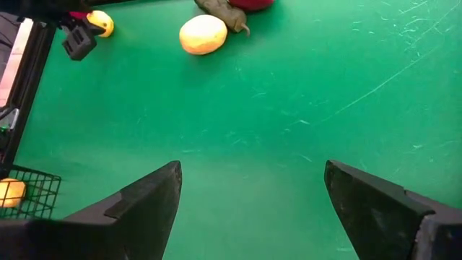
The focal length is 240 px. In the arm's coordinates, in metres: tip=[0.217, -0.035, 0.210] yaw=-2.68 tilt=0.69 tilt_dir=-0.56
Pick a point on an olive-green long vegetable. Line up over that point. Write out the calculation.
Olive-green long vegetable: at (236, 13)
Where the gripper would land: (310, 177)
Gap right in the image: about -0.094 m
Gap up in the image: about 0.256 m
Image right, in the arm's axes = (cos(yaw), sin(yaw)) = (cos(-2.68), sin(-2.68)) = (-0.895, -0.445)
Image up, in the arm's axes = (-sin(yaw), cos(yaw)) = (0.445, -0.895)
Move = gap right * image right + gap up * image up = -0.094 * (-0.895, -0.445) + 0.256 * (0.445, -0.895) = (0.198, -0.187) m
Goal = tip + move = (0.217, -0.035) + (0.198, -0.187) = (0.415, -0.222) m
Distance to move = sqrt(0.198^2 + (-0.187)^2) = 0.272 m
Lined up before moving (within 0.02 m)? 0.272 >= 0.02, so no
